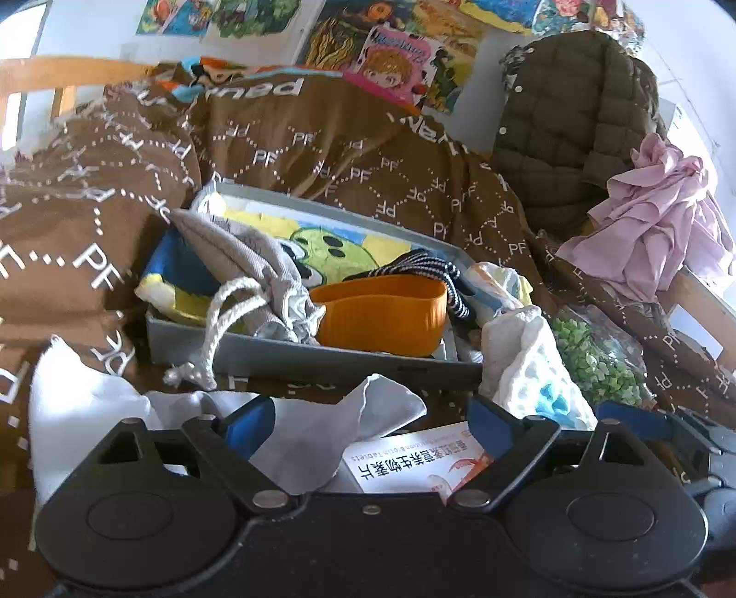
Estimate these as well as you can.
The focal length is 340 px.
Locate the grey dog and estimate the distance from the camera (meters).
I don't see any grey dog in this image.
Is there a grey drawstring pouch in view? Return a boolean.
True
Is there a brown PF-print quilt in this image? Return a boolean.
True
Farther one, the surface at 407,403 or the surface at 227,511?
The surface at 407,403.
